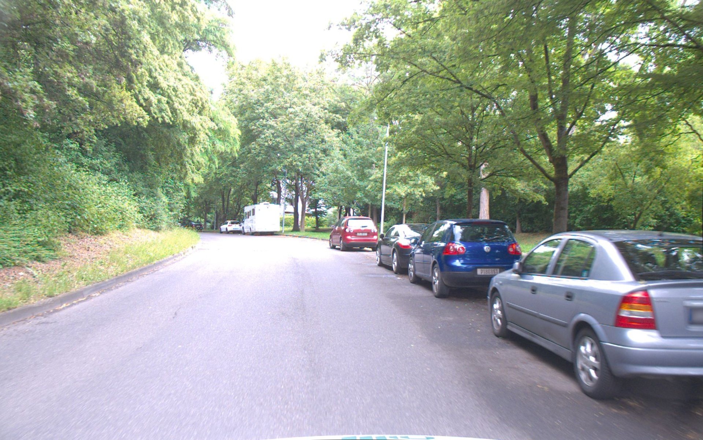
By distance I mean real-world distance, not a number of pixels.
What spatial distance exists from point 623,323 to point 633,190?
68.2 ft

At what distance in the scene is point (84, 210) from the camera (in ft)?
61.3

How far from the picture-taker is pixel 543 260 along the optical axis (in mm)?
6730

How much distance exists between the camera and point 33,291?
9.46 metres

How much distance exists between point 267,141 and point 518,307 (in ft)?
144

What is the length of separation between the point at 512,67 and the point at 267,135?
40.6 metres

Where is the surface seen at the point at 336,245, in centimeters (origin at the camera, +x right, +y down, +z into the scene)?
(-104, 139, 2954)

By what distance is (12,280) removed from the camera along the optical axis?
10455 mm

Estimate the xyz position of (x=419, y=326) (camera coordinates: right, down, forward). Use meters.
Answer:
(0.90, 1.51, 8.49)

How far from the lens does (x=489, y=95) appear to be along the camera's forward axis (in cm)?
1853

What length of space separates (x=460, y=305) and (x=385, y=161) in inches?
891

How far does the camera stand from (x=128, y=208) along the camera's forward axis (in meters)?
21.5

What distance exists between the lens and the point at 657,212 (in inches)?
1049

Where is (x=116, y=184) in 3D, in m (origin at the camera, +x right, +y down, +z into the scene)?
(-9.38, -1.19, 23.09)

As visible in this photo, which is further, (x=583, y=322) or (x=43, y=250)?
(x=43, y=250)

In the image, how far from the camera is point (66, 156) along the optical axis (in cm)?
2202

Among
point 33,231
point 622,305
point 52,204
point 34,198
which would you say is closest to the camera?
point 622,305

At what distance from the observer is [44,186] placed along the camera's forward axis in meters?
14.4

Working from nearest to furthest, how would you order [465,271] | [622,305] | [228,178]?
[622,305]
[465,271]
[228,178]

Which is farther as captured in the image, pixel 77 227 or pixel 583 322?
pixel 77 227

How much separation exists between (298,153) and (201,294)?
3914cm

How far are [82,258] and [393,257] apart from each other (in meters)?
8.12
